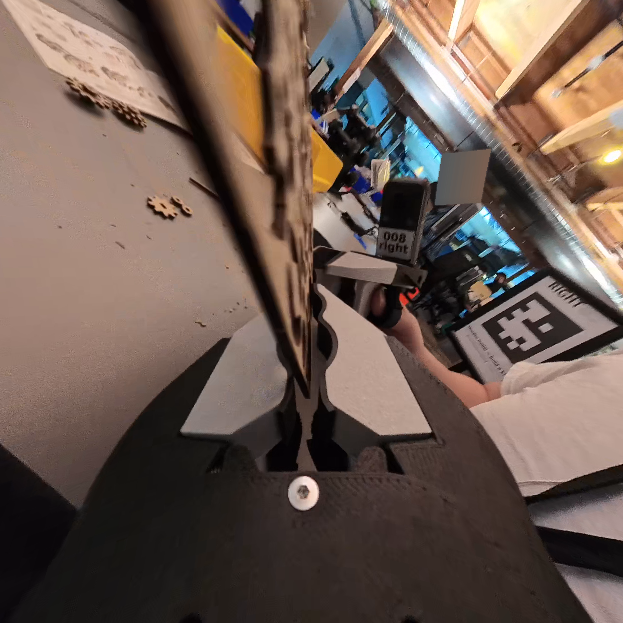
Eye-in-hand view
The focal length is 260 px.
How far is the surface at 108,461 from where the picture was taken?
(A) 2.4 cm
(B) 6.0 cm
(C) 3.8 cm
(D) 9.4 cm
B
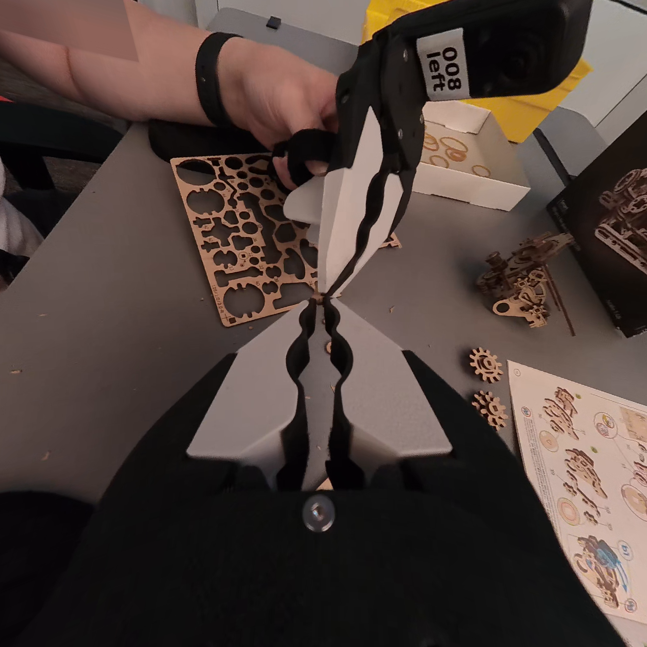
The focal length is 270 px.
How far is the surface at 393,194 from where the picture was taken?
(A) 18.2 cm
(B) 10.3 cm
A
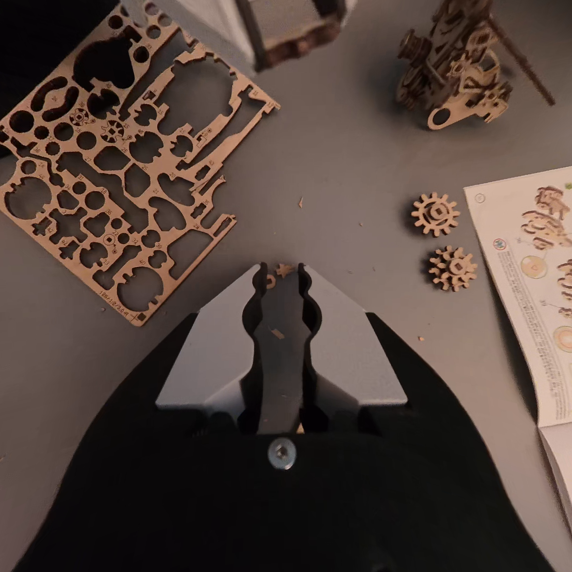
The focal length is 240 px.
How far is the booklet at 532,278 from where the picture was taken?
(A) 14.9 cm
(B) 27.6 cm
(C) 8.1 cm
A
